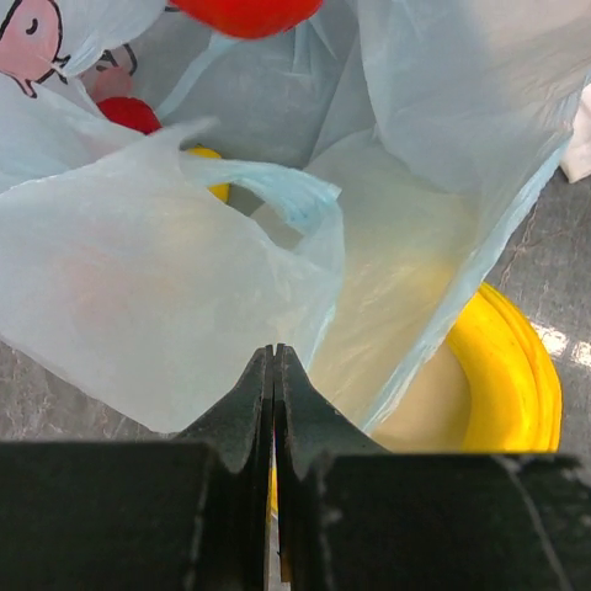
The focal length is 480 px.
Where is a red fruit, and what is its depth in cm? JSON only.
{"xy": [127, 111], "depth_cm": 32.1}
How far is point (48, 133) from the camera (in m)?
0.224
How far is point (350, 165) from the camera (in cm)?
33.3
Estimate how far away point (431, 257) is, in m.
0.274
